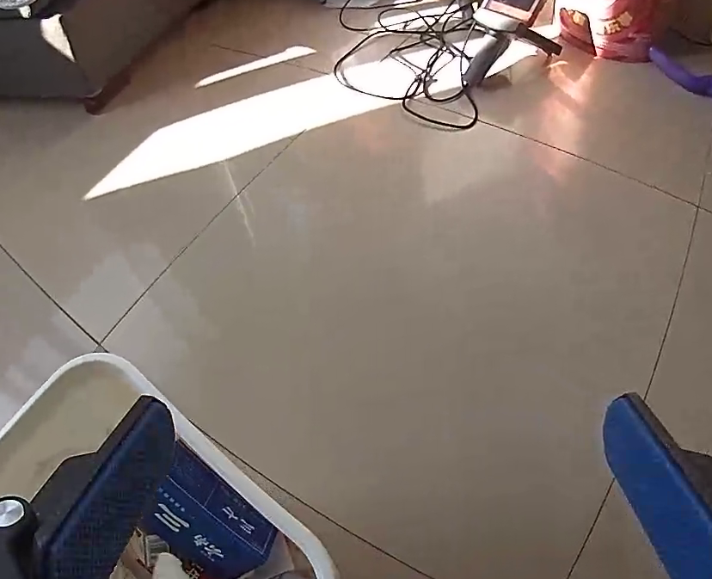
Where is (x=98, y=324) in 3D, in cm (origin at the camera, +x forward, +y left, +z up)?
(63.2, 33.5, -4.9)

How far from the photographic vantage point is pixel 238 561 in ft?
1.195

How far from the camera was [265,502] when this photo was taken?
0.236 meters

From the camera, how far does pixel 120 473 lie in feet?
0.279

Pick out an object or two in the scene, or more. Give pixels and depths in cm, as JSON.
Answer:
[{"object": "bin", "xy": [307, 544], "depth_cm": 22.2}]

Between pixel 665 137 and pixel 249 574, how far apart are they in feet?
2.656

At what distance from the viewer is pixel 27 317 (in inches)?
25.65

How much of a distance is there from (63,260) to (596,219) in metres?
0.752

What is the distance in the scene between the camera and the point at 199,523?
1.163ft

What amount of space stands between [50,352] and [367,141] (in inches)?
21.28

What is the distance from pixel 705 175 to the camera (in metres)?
0.656

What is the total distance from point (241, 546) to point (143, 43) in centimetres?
96.9

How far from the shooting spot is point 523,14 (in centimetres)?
74.3

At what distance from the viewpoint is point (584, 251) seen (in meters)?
0.609

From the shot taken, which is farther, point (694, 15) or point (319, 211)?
point (694, 15)

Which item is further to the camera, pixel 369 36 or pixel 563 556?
pixel 369 36

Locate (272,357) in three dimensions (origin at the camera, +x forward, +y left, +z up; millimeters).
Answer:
(581, 93, -75)

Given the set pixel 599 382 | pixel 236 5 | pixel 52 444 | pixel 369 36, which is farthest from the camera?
pixel 236 5
